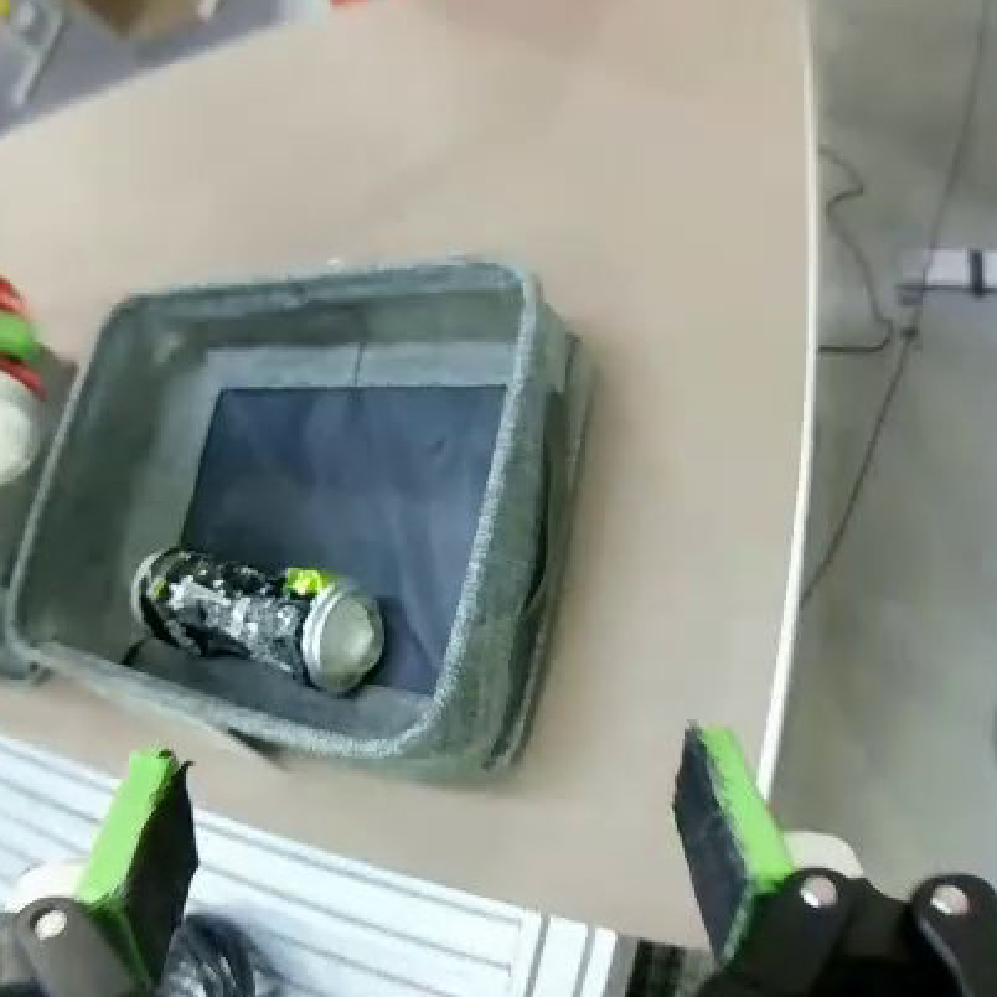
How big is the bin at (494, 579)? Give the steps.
Actual size ~ 23.0 cm
Opposite edges: (253, 735), (355, 272)
Apparent size = sqrt((355 - 253)**2 + (735 - 272)**2) = 474 px
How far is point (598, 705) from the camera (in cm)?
39.3
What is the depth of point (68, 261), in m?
0.727
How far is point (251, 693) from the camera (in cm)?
47.8
